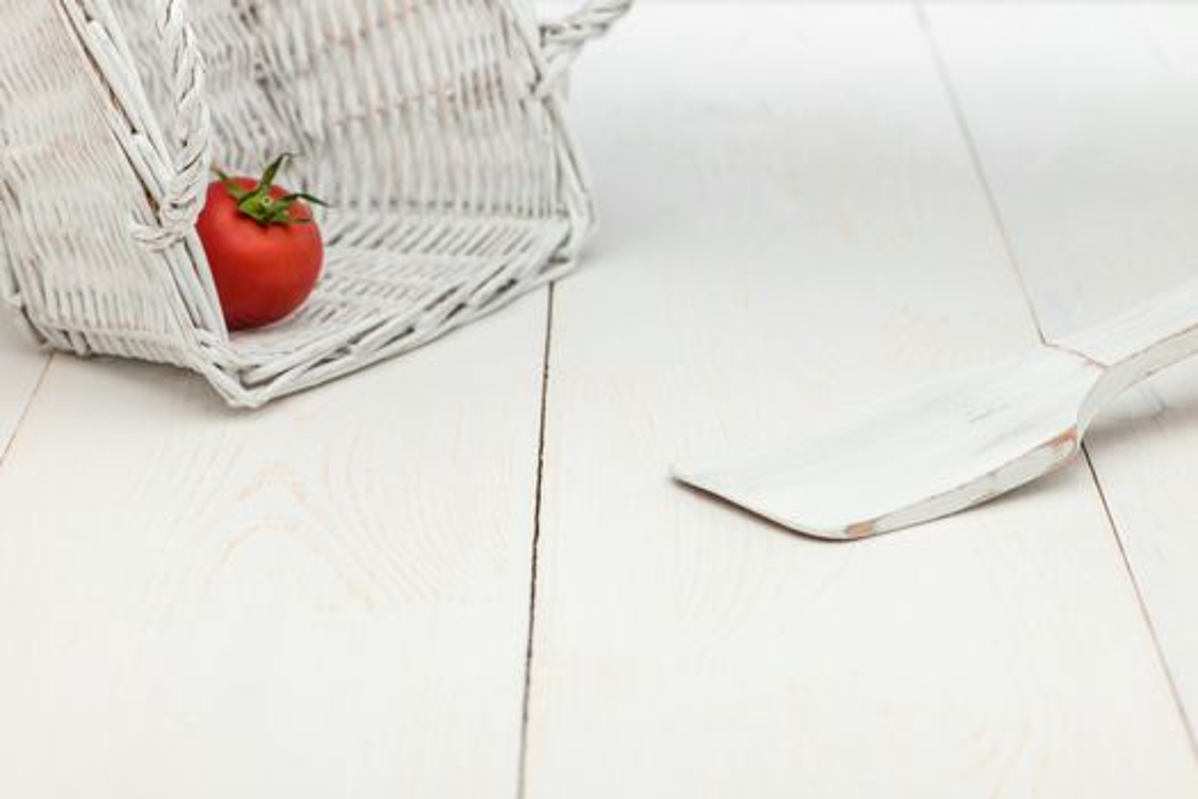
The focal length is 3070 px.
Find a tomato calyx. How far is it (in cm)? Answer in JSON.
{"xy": [265, 199], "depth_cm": 121.5}
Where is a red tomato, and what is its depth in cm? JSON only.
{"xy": [261, 249], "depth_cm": 120.8}
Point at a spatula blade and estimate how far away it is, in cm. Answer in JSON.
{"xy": [916, 453], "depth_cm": 110.1}
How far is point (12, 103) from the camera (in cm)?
118.7
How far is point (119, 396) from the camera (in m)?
1.207
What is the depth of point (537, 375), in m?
1.213
